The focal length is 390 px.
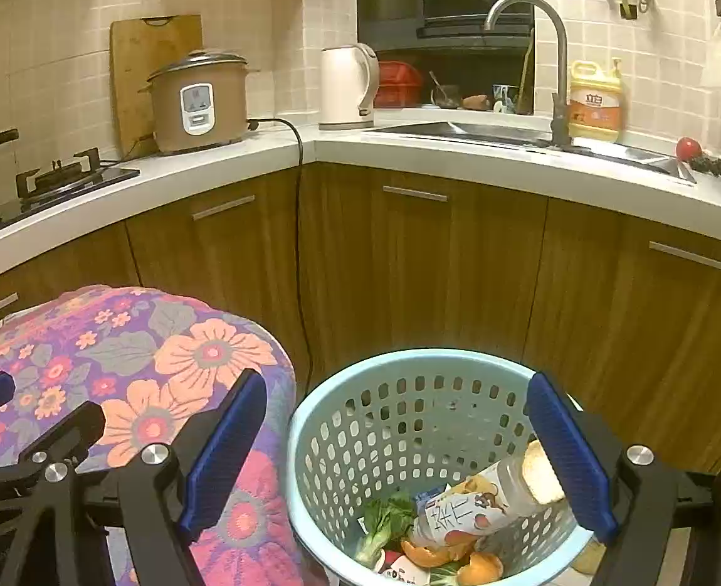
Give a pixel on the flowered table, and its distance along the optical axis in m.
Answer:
[201, 359], 0.314 m

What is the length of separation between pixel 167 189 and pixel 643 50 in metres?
1.18

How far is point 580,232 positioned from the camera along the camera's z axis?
526 mm

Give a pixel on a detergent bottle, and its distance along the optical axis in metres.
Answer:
[594, 102], 0.773 metres

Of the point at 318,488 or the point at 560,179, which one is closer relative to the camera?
the point at 318,488

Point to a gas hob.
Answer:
[63,177]

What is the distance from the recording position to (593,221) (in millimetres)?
504

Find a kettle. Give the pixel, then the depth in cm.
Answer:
(347, 86), 91.9 cm

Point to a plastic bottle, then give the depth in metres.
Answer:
(483, 504), 0.301 metres

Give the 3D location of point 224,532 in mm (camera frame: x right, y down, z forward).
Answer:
(-80, 135, 179)

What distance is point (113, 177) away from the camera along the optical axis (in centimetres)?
60.6

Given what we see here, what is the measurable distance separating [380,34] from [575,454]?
1.55 metres

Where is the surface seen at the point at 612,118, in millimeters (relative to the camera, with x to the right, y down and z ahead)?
(649, -454, 775)

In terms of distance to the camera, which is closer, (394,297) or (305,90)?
(394,297)

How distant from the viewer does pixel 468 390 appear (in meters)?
0.40

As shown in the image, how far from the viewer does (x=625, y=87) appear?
0.76 m

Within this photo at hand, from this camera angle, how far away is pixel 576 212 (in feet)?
1.70

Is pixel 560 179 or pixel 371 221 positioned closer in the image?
pixel 560 179

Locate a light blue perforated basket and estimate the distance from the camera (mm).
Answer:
(339,435), 371 mm

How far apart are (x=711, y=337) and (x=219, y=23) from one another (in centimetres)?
157.0

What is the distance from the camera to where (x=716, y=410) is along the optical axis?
0.44 metres

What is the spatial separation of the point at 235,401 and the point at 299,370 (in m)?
0.94

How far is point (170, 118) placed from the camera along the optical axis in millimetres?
789
